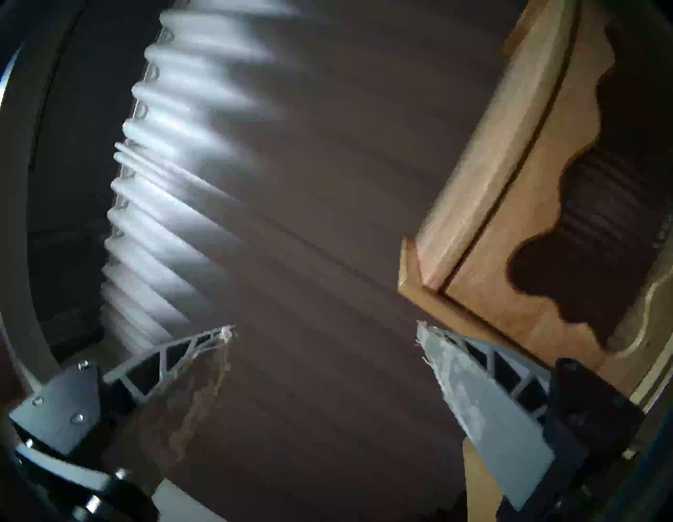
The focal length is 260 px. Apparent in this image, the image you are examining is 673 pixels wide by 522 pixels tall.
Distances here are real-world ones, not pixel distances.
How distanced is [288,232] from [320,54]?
2.523ft

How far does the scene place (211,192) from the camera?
1236 millimetres

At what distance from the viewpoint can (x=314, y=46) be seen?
38.08 inches

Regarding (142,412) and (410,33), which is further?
(410,33)

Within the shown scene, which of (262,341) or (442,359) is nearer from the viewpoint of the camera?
(442,359)

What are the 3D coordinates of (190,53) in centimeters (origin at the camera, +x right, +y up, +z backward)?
(-75.4, 109.0, -113.1)

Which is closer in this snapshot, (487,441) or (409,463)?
(487,441)

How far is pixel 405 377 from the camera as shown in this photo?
3.646ft

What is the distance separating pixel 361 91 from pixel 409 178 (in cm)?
39.7

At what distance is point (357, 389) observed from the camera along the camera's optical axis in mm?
1195

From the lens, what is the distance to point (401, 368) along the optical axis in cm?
111.0

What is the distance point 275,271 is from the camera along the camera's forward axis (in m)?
1.206

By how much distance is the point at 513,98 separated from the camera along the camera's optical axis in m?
0.208

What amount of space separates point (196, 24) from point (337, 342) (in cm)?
181.4

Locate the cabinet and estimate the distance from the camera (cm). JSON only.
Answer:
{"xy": [474, 183], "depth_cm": 22.6}

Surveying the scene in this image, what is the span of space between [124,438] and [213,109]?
1.460m

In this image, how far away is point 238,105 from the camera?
1.122 metres

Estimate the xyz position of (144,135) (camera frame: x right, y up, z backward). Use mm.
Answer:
(-1068, 706, -1278)
